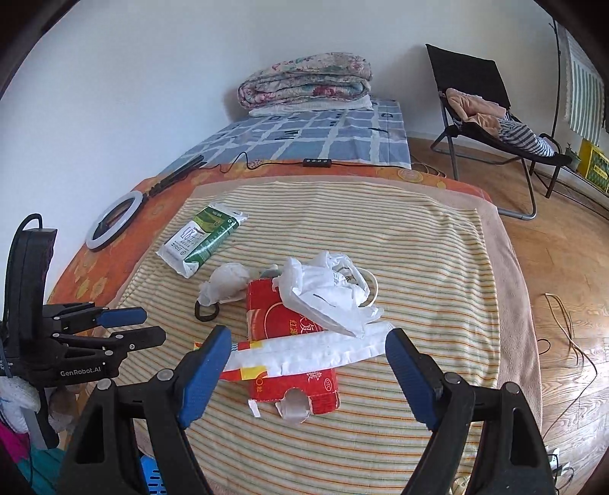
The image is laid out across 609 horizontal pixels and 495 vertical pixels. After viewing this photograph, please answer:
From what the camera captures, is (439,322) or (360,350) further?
(439,322)

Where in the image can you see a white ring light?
(114, 219)

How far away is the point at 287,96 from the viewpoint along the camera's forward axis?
3.385 ft

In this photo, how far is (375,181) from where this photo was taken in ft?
1.355

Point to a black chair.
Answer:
(469, 75)

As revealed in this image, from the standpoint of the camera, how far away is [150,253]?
385mm

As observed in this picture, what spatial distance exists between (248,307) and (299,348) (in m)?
0.078

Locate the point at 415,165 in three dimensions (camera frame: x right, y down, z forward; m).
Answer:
(0.621, -0.567, 1.147)

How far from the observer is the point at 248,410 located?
19.9 cm

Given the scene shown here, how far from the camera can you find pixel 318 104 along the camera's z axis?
1.045 metres

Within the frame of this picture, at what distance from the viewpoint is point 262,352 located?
0.640ft

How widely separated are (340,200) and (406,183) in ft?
0.473

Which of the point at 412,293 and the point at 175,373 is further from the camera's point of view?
the point at 412,293

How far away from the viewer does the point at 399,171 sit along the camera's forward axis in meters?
0.488

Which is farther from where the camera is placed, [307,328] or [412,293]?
[412,293]

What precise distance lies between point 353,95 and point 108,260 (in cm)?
125.8

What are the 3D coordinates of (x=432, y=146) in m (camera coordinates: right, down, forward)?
(0.782, -0.735, 1.160)

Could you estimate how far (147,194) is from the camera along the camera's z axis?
59.2 centimetres

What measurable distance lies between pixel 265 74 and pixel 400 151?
0.904 m

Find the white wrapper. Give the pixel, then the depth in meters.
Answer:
(305,350), 0.202 meters
